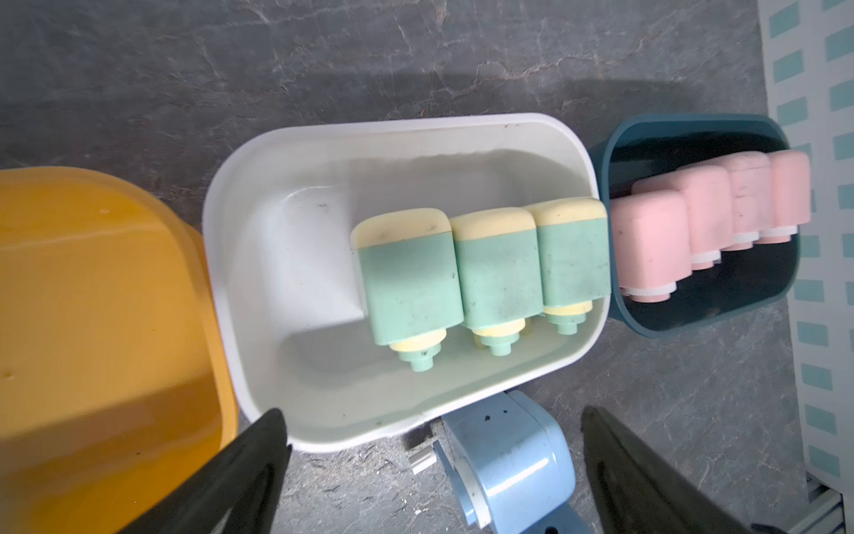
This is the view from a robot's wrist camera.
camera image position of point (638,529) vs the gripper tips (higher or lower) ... lower
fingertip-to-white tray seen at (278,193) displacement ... 10.2cm to the left / 3.4cm up / 13.6cm forward
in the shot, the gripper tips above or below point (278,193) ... below
